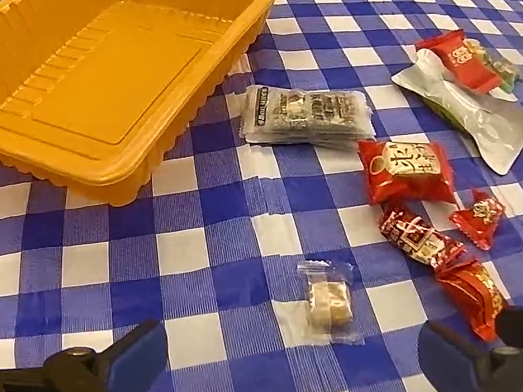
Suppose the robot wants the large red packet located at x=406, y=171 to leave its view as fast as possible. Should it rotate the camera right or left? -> Left.
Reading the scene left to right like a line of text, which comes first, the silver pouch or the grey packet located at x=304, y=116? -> The grey packet.
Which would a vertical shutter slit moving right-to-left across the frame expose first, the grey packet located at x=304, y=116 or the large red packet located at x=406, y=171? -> The large red packet.
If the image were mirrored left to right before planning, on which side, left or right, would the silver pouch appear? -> Left.
